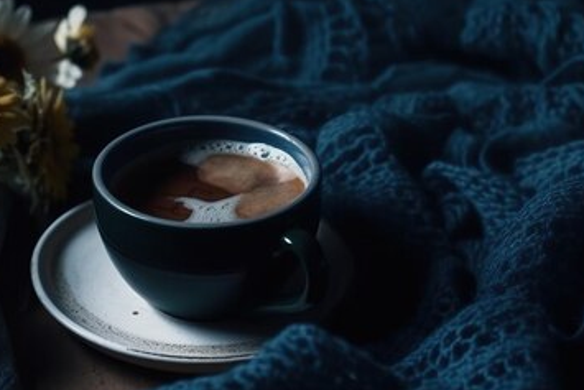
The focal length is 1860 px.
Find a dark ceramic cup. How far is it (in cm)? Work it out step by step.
Location: (211, 247)
Opposite edges: (92, 170), (326, 282)
Size in pixels = √((326 − 92)² + (282 − 170)²) = 259 px
True size ≈ 11.5 cm
Depth = focal length × true size / size in pixels = 1860 × 11.5 / 259 = 82.6 cm
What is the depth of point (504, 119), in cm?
101.7
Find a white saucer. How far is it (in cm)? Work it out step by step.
Location: (137, 321)
Opposite edges: (32, 282), (321, 321)
Size in pixels = √((321 − 32)² + (321 − 282)²) = 292 px
True size ≈ 13.5 cm
Depth = focal length × true size / size in pixels = 1860 × 13.5 / 292 = 86.0 cm
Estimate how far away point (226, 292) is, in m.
0.829
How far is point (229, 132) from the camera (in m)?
0.907
